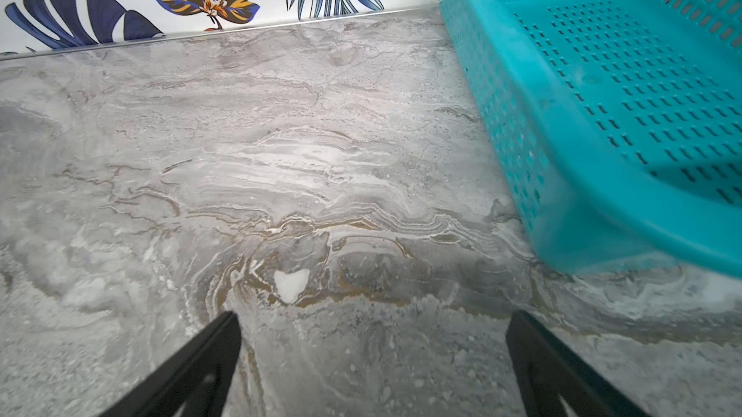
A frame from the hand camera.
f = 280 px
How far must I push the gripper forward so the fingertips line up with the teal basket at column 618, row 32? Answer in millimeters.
232mm
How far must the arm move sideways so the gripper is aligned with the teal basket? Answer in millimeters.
228mm to the right
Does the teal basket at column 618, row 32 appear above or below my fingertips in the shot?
above
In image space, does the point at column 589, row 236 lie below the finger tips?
no
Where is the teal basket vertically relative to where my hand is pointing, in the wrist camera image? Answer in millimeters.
79mm up
